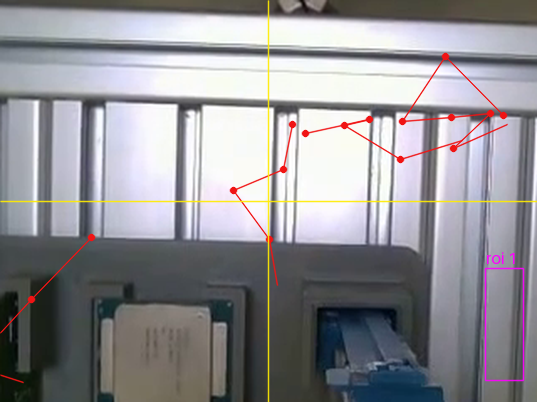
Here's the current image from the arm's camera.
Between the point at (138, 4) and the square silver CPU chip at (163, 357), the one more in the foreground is the square silver CPU chip at (163, 357).
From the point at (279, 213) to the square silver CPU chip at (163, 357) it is 73 mm.
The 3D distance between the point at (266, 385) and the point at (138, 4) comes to 986 mm.
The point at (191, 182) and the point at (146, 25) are 66 mm apart.
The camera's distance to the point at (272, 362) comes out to 264 mm.
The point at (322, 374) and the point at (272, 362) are 21 mm apart.
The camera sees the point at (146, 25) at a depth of 279 mm.
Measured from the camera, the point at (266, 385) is 264 mm away.
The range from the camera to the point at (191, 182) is 278 mm.
